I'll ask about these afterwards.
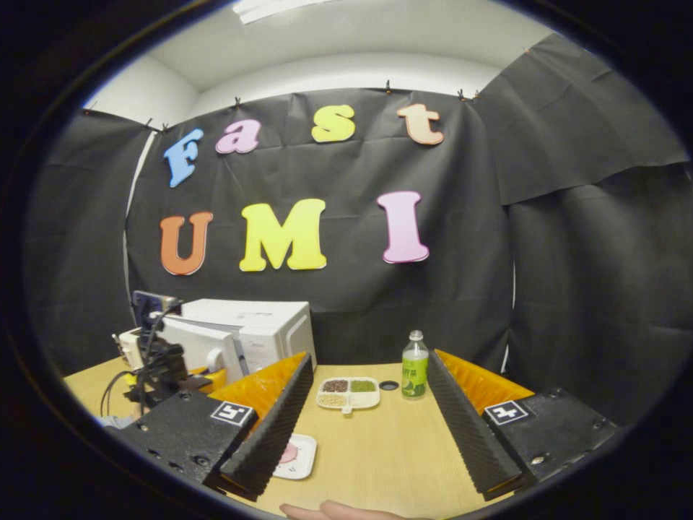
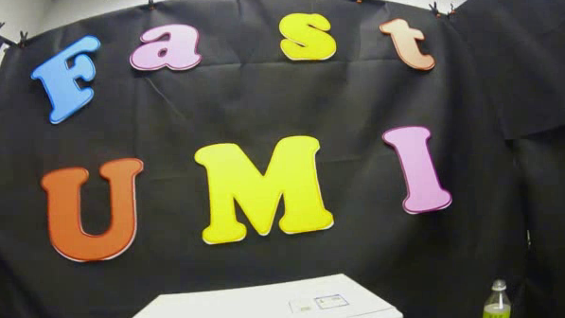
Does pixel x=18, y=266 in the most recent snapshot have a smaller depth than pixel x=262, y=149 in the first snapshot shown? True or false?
true
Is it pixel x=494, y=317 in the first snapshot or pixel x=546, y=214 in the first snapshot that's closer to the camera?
pixel x=546, y=214 in the first snapshot
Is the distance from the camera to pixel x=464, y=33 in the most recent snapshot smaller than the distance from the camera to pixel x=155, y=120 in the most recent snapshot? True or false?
false
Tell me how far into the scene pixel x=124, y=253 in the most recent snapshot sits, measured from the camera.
26.0 inches
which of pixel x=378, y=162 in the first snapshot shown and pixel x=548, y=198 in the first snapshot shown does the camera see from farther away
pixel x=378, y=162 in the first snapshot shown
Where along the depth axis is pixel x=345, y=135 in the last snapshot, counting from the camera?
33.5 inches
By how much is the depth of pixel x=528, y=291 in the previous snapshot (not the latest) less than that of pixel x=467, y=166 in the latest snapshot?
9.9 inches
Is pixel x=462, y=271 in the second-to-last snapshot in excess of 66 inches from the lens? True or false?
false
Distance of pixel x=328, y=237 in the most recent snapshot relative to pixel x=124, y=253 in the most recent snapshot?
21.1 inches
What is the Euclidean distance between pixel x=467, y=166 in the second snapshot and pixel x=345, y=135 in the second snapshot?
16.6 inches
